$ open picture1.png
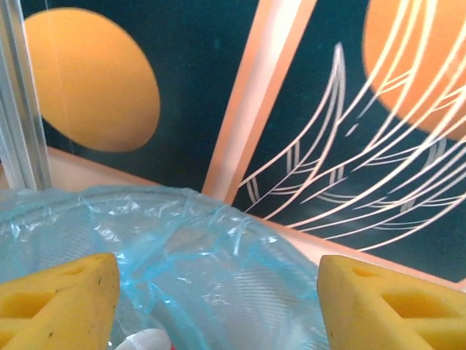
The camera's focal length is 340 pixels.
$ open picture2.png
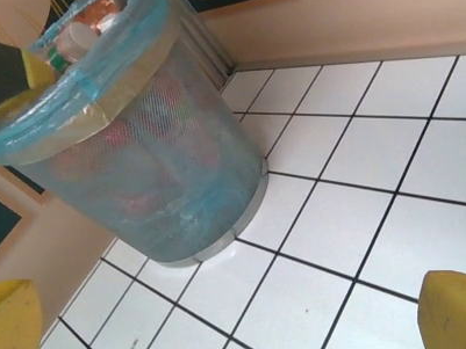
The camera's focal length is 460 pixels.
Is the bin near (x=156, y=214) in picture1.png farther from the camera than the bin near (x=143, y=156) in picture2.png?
no
